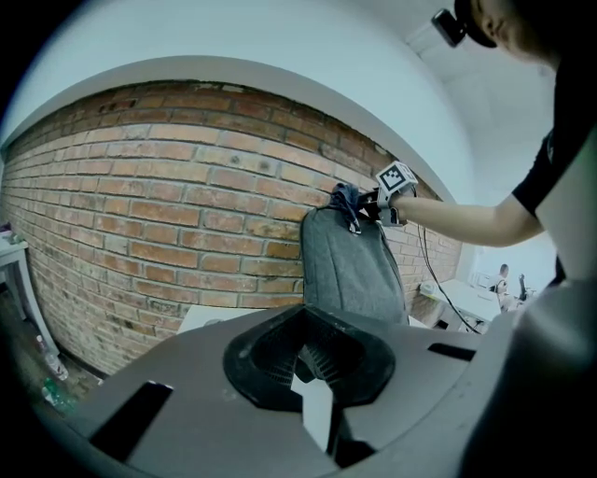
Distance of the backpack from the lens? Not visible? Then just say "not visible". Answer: 11.4 inches
